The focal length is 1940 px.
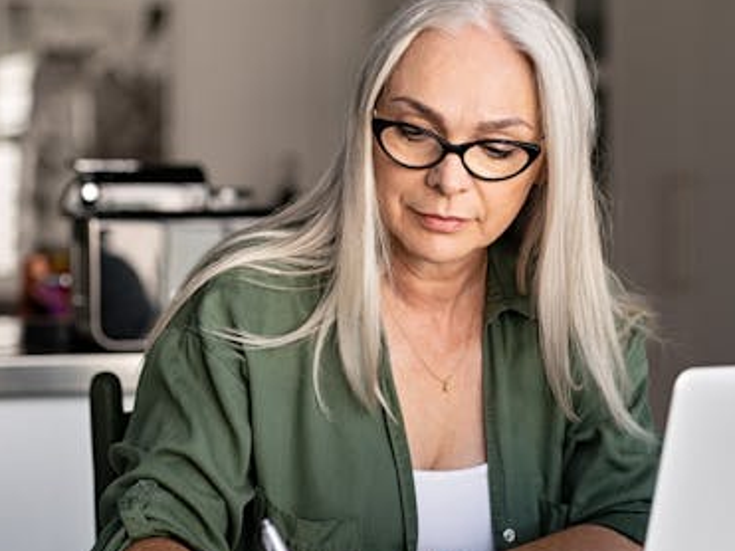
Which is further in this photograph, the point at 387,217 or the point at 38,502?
the point at 38,502

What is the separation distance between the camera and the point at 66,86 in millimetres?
9543

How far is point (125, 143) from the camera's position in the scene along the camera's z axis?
9631mm

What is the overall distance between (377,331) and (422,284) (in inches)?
4.4

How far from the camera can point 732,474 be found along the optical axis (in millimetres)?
1210

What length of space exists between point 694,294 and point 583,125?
4.45 meters

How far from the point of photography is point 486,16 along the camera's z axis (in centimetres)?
183

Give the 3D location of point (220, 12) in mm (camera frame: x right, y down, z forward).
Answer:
(-745, -1334, 9878)

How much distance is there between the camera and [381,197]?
1839 millimetres

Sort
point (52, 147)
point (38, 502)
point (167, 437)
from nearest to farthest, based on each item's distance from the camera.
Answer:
point (167, 437), point (38, 502), point (52, 147)

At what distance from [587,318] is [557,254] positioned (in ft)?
0.25

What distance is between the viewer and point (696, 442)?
1180mm

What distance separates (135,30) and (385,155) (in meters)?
8.03

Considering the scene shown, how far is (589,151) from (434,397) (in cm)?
29

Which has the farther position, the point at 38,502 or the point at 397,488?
the point at 38,502

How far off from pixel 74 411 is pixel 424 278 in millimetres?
1227

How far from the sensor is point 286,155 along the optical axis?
10.0 m

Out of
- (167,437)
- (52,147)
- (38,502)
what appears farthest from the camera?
(52,147)

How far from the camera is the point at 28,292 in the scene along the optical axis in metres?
4.47

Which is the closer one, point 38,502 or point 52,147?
point 38,502

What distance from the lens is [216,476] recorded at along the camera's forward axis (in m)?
1.73

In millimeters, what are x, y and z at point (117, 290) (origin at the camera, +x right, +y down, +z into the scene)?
(-416, 25, 3230)

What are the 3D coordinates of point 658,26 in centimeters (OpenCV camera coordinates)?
(96, -82, 645)
